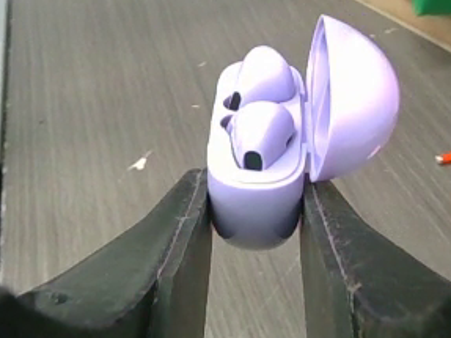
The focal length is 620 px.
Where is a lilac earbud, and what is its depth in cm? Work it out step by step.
Position in the image: (261, 128)
Edge pixels: (256, 101), (269, 166)
Apparent size = √((269 - 256)² + (166 - 101)²) = 66 px
Physical size ≈ 1.4 cm
Distance = focal length × physical size / apparent size = 620 × 1.4 / 66 = 13.2 cm
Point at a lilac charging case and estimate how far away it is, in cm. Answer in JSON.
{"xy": [344, 107], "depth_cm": 11.7}
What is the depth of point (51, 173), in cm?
44.9
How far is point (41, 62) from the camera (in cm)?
56.6
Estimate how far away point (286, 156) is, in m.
0.125
